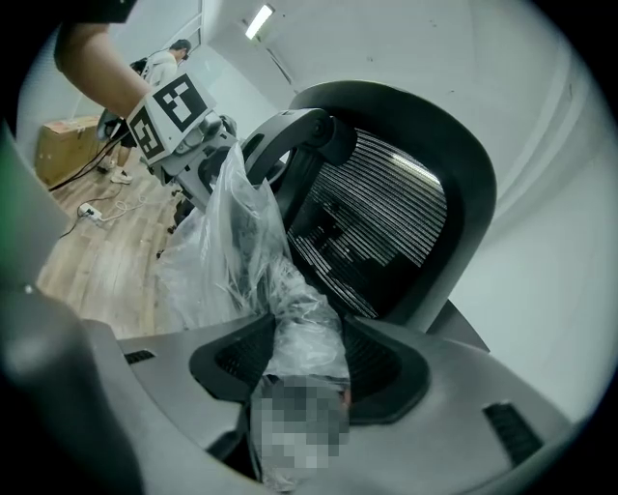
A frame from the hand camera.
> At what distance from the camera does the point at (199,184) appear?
15.6 cm
